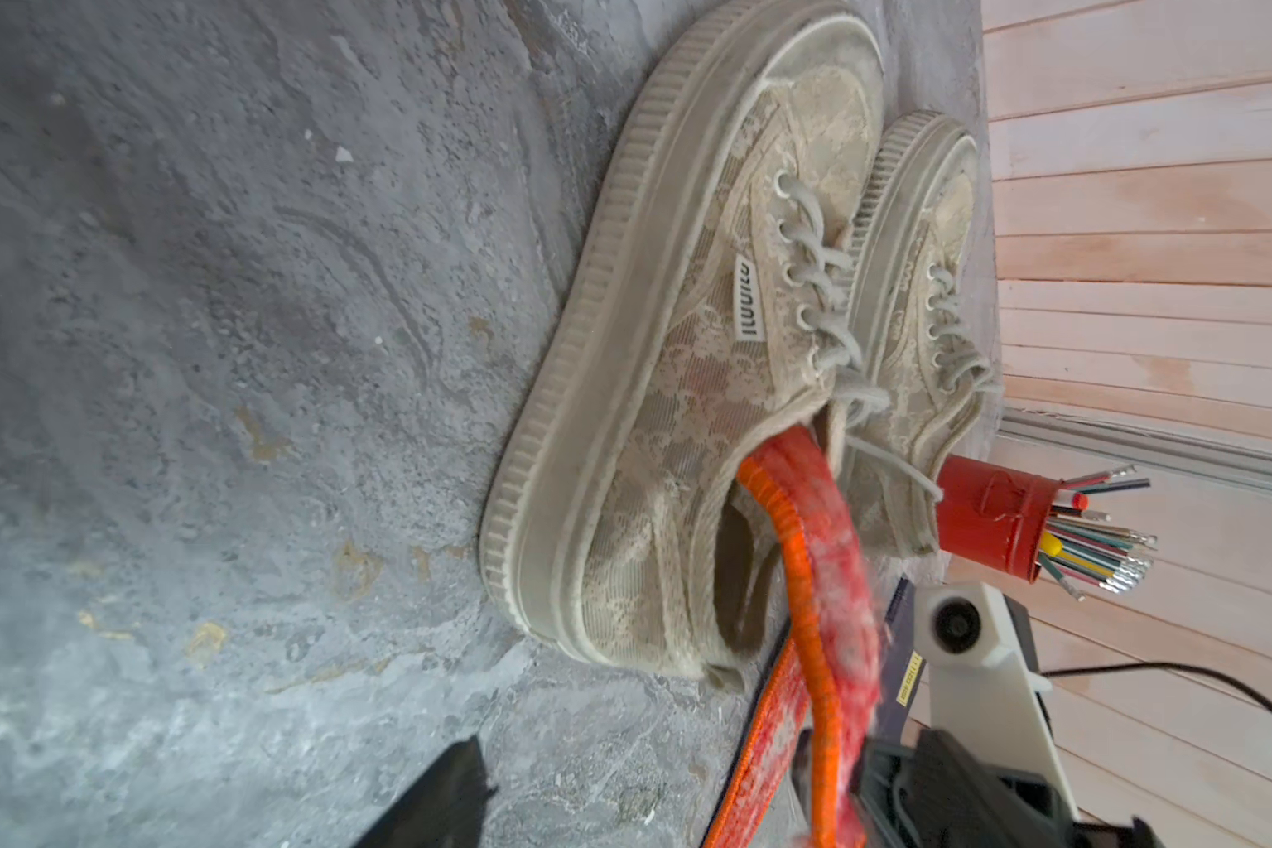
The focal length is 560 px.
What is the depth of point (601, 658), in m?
0.173
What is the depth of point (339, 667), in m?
0.158
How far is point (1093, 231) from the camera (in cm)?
56.0
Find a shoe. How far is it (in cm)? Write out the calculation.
Position in the image: (701, 349)
Edges: (573, 281), (834, 374)
Span in the image = √((834 - 573)² + (374 - 281)²) = 277 px
Actual span ≈ 9.0 cm
Depth = focal length × actual span / span in the image = 560 × 9.0 / 277 = 18.2 cm
